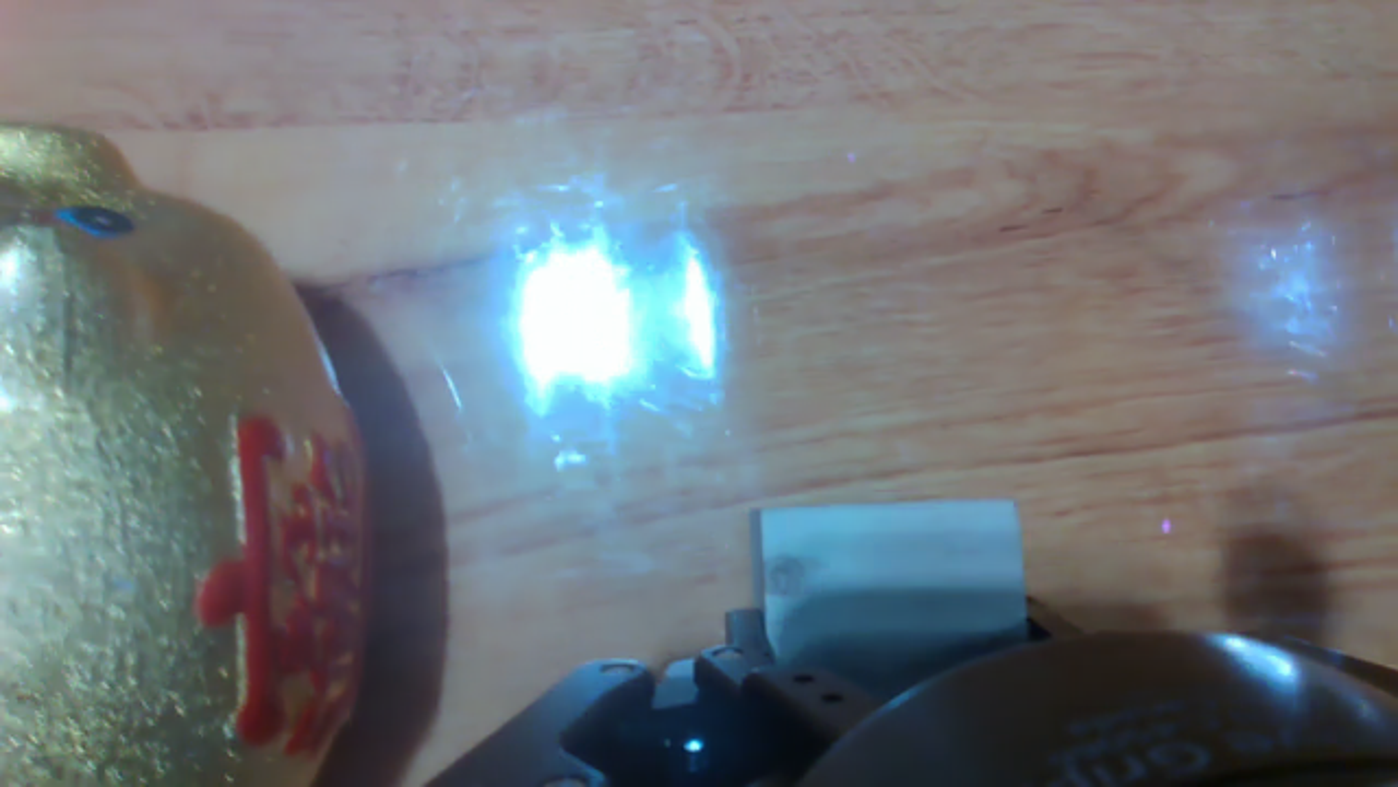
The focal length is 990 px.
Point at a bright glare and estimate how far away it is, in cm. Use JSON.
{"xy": [575, 296], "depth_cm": 26.4}
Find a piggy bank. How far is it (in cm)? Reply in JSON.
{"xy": [186, 569], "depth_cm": 16.2}
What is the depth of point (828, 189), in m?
0.27
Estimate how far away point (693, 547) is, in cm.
26.1
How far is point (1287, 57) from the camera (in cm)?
26.8
